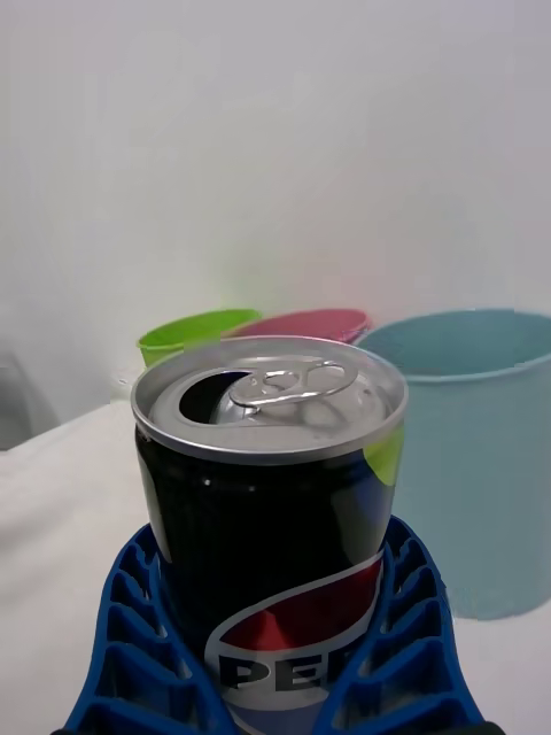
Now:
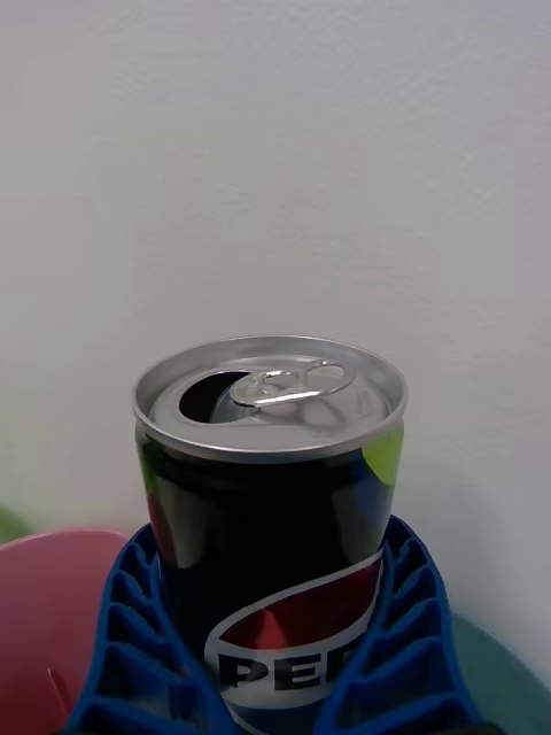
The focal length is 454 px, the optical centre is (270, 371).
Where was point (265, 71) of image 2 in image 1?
[443, 37]
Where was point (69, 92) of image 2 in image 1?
[340, 57]
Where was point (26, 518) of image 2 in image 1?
[275, 313]
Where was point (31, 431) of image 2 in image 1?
[289, 253]
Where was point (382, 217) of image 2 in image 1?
[496, 104]
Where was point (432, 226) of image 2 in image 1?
[520, 105]
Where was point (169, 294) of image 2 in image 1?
[382, 159]
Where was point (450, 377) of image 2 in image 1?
[526, 183]
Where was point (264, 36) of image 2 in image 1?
[444, 19]
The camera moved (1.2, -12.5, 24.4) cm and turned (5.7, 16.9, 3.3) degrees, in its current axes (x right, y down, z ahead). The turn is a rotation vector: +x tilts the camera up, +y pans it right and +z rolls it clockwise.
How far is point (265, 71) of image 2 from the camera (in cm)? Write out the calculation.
Match in image 1: (443, 37)
Lens distortion: too large to triangulate
Depth ~ 17.1 cm
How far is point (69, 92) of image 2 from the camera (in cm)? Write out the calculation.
Match in image 1: (340, 57)
Lens distortion: small
Without the rotation = (340, 57) rotated by (-5.7, -16.9, -3.3) degrees = (189, 119)
Disparity in x = 189 - 69 = 120 px
Pixels from centre = 189 - 270 = -81 px
Depth = (focal length * move right - pixels from centre * move ahead) / disparity = (454 * 1.2 - (-81) * 24.4) / 120 = (544.8 - (-1976.4)) / 120 = 2521.2 / 120 = 21.0 cm
